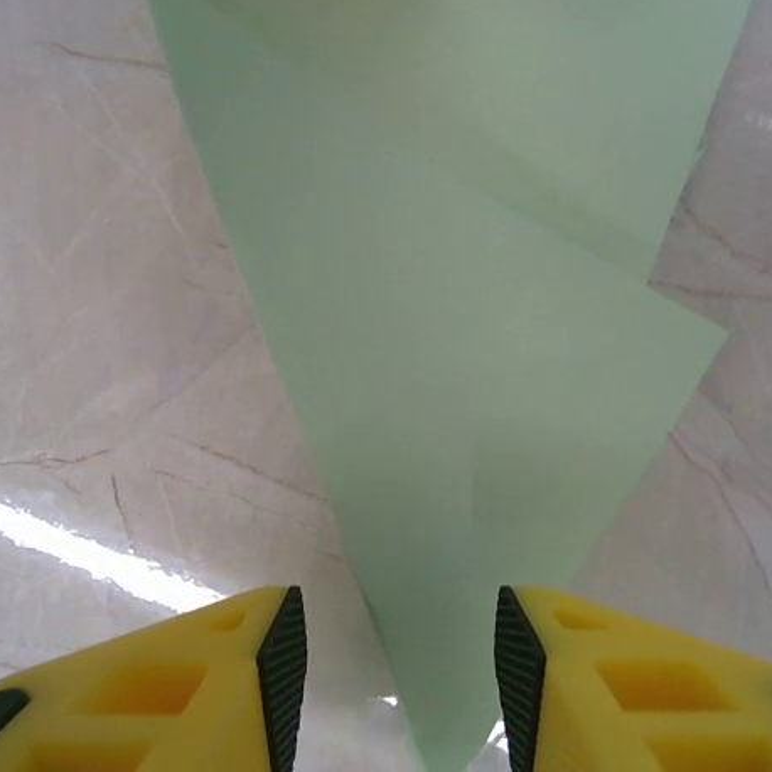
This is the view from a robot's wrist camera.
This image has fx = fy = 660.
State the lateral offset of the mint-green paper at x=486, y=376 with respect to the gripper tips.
right 1.7 centimeters
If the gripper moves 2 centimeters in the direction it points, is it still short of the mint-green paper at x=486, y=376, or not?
yes
